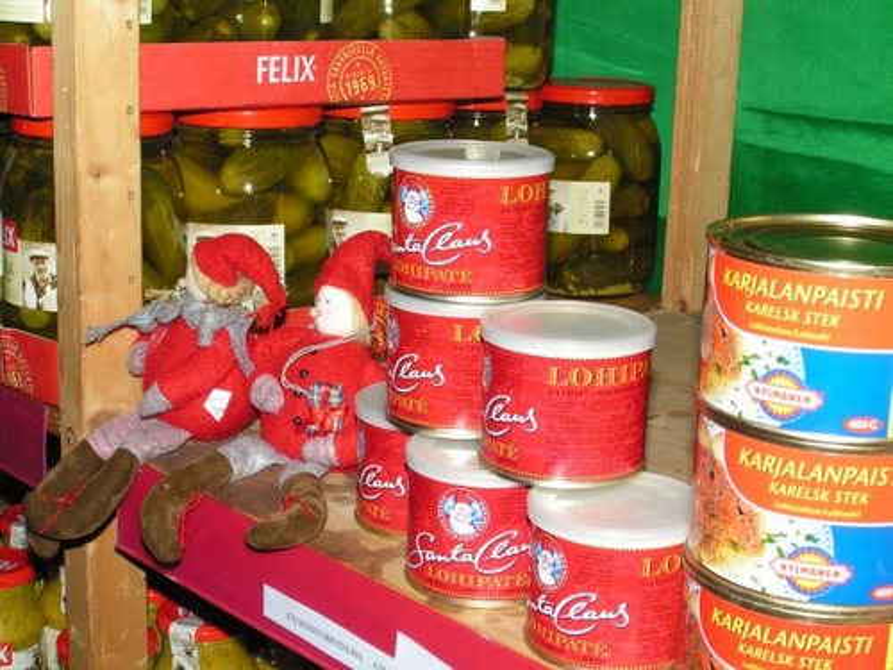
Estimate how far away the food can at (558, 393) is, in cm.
67.0
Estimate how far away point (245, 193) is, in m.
1.000
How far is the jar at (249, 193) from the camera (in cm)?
105.8
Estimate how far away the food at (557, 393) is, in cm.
67.0
